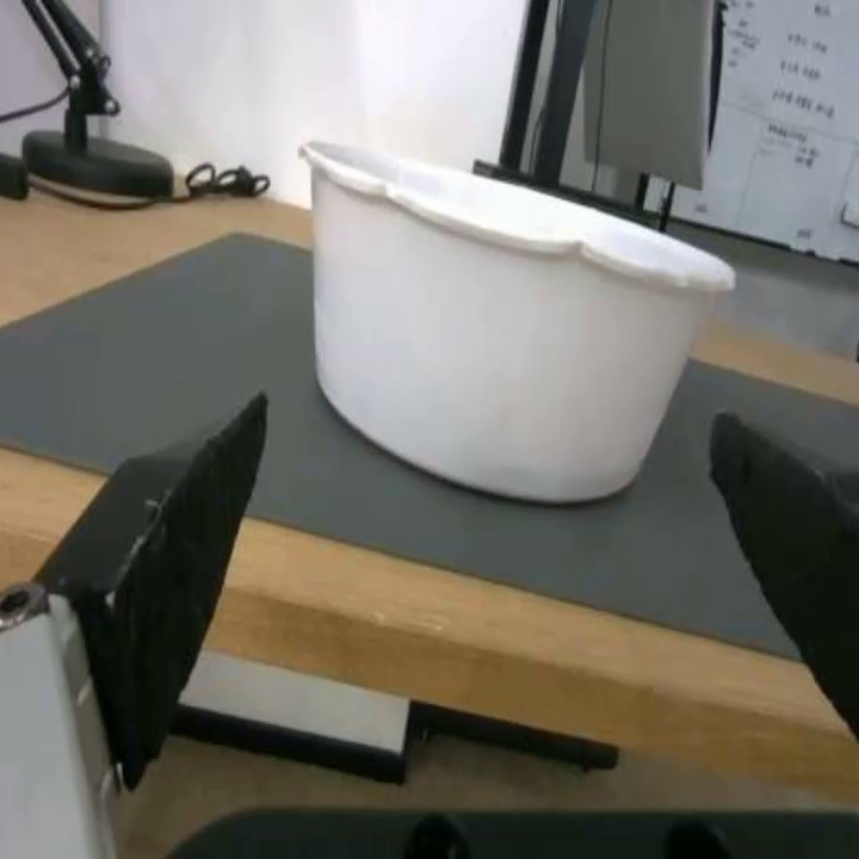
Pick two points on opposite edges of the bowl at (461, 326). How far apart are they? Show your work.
Actual size ≈ 17.7 cm
Edges: (314, 279), (673, 394)
Size in pixels = √((673 − 314)² + (394 − 279)²) = 377 px
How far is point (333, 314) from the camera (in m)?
0.269
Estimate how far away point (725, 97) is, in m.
2.611
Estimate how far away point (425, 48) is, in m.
0.750
